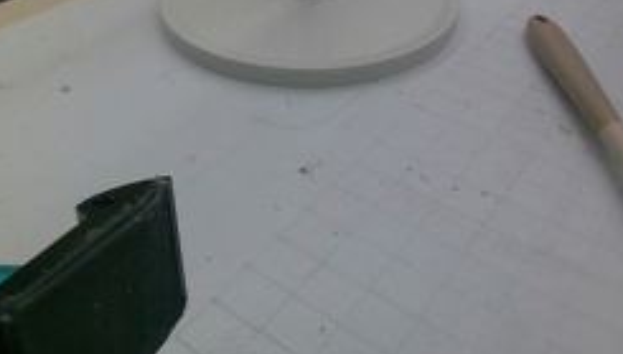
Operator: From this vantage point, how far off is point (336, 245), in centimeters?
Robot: 23.7 centimeters
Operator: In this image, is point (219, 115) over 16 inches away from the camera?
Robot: nope
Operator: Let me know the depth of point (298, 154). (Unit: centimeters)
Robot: 28.1 centimeters
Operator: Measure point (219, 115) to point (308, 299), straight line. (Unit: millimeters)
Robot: 130 millimeters
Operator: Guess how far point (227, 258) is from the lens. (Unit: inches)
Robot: 9.2 inches
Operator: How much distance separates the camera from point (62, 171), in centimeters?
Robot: 27.8 centimeters
